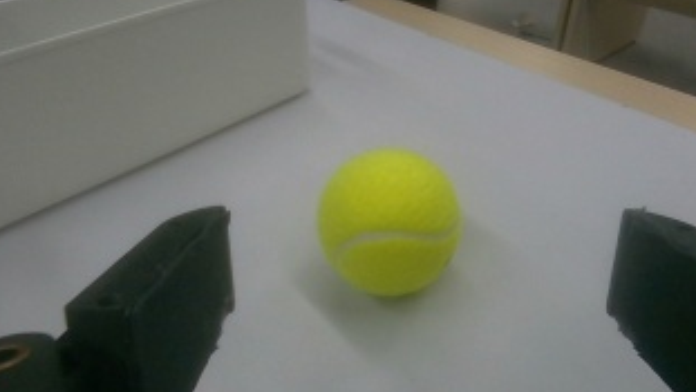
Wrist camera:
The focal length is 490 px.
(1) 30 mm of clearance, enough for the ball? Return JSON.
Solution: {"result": false}
